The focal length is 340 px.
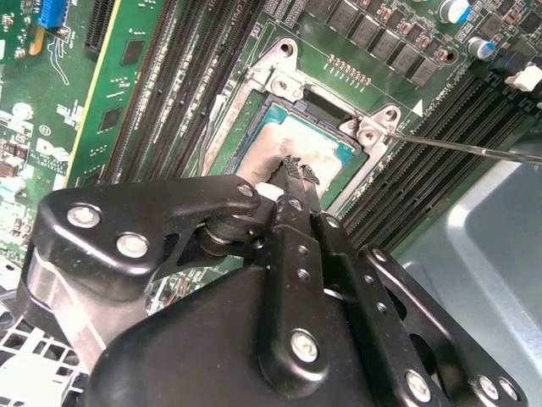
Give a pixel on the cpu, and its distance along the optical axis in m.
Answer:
(315, 143), 0.155 m

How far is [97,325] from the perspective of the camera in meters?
0.06

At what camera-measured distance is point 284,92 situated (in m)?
0.14

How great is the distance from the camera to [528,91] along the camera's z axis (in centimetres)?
13.3

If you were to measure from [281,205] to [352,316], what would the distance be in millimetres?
45

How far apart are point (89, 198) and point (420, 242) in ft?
0.57

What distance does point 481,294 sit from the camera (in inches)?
5.86

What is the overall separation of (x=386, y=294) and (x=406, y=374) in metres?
0.03

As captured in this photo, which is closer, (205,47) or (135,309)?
(135,309)

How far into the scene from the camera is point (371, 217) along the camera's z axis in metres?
0.18

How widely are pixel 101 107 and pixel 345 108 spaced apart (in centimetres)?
10.0

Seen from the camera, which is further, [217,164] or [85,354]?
[217,164]

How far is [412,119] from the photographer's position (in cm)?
15.6

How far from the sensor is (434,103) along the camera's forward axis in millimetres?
151

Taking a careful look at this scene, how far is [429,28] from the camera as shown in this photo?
134 mm

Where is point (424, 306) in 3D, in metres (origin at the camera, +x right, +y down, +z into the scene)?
(0.048, 0.032, 0.103)

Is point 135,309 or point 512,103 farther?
point 512,103

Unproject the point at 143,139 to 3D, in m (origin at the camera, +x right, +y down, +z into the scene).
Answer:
(-0.060, -0.030, 0.159)
